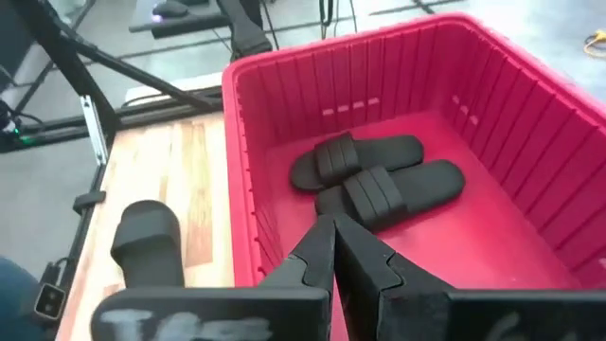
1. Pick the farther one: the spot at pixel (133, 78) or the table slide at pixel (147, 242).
spot at pixel (133, 78)
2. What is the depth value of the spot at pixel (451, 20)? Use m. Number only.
0.541
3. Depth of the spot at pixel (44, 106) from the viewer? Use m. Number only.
2.567
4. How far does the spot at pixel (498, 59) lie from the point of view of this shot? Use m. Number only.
0.476
